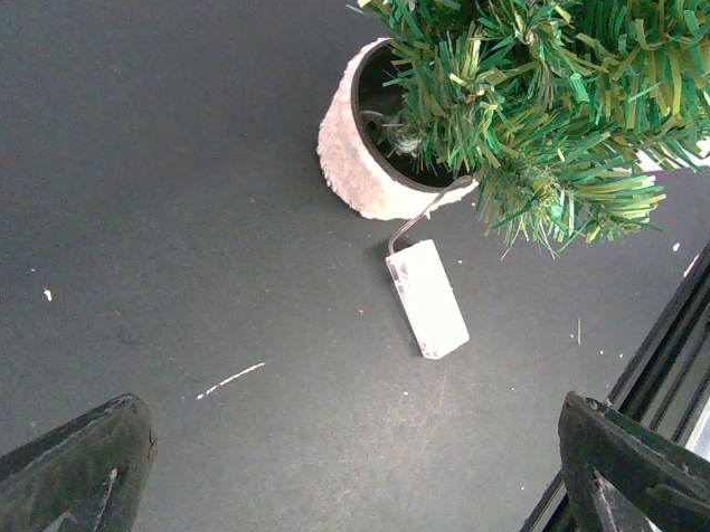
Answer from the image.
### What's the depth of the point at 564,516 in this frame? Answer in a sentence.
Its depth is about 33.7 cm.

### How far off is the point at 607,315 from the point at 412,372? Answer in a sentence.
I get 21.9 cm.

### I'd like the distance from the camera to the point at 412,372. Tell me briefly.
30.1 cm, roughly.

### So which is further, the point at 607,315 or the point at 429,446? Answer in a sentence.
That's the point at 607,315.

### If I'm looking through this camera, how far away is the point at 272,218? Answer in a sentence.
That's 27.9 cm.

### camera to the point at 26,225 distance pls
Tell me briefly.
22.2 cm, roughly.

